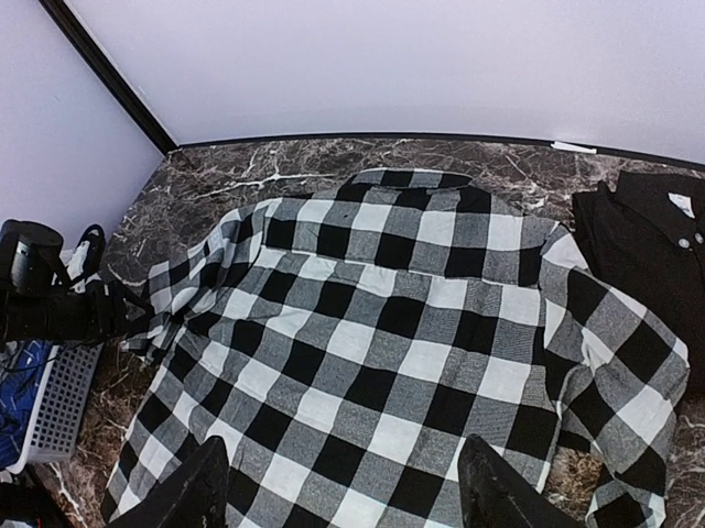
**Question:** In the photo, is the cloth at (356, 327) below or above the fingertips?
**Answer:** Above

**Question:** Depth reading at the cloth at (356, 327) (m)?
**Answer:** Roughly 0.380 m

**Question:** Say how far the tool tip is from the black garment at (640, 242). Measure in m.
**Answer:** Roughly 0.356 m

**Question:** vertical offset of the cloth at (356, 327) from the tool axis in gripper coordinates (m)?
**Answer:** Down: 0.134 m

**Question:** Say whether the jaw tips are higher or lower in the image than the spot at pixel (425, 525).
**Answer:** Higher

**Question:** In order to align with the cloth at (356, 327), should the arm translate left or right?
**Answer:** Right

